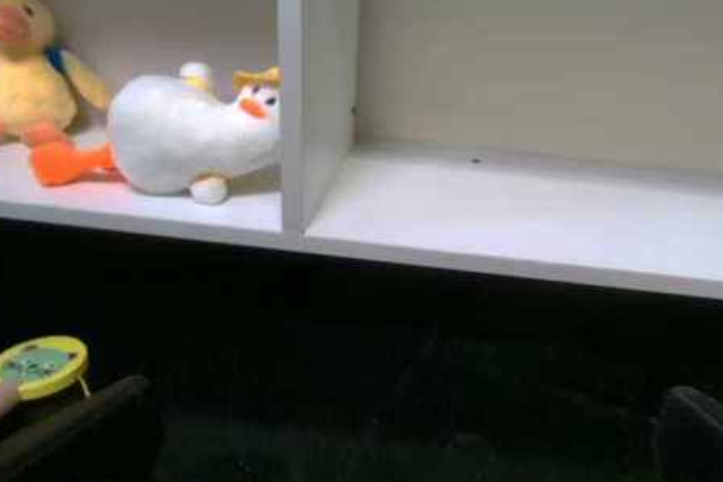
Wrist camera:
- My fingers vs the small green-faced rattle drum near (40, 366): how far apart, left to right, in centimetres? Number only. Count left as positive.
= +22.2
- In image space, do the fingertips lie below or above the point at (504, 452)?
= Above.
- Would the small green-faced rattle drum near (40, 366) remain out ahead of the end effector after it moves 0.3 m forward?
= Nope.
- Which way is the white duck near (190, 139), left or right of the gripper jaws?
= left
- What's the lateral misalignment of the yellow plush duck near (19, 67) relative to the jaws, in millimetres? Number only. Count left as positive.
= +309
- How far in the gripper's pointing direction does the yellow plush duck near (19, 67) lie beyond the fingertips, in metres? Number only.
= 0.299
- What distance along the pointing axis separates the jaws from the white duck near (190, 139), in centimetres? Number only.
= 21.2
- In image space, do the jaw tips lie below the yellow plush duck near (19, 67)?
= Yep.
